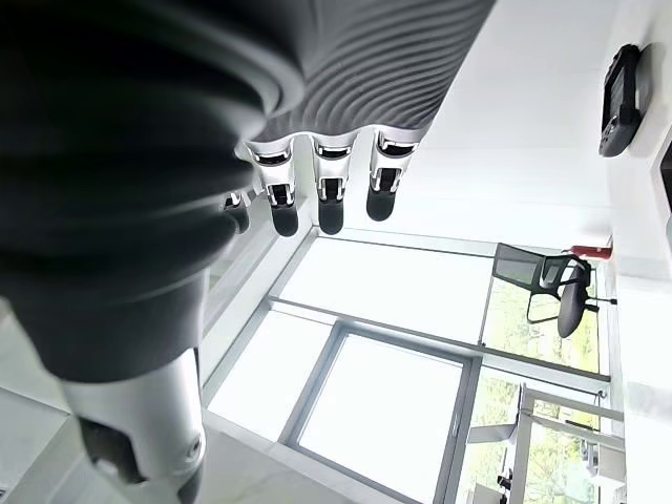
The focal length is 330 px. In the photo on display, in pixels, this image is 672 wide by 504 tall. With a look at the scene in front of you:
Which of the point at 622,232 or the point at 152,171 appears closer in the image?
the point at 152,171

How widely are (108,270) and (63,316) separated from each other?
0.035 ft

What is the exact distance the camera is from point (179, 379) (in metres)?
0.07

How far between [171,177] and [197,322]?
0.03m

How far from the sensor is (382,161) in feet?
0.48

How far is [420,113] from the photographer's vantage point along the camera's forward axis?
9.0cm

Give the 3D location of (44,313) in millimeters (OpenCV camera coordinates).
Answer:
(-42, 6, 51)

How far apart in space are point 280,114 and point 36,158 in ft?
0.16

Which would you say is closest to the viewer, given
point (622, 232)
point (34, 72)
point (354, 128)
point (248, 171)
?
point (34, 72)

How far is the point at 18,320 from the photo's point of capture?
53 millimetres

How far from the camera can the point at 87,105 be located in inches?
1.69

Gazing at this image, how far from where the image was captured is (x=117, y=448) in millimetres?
66

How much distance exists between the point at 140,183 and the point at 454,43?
0.221 feet

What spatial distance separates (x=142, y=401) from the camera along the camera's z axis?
0.208 feet

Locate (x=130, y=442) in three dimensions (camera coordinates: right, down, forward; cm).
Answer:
(-3.7, 3.4, 6.6)

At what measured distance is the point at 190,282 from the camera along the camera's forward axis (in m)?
0.06

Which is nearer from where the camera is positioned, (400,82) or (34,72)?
(34,72)

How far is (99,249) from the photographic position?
50 mm

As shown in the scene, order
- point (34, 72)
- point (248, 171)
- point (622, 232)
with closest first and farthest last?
point (34, 72), point (248, 171), point (622, 232)

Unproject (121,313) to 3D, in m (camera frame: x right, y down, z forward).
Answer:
(-0.032, 0.007, 0.054)

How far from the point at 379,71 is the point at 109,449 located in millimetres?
95

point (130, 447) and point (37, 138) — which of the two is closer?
point (37, 138)

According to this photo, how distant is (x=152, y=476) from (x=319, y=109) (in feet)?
0.29
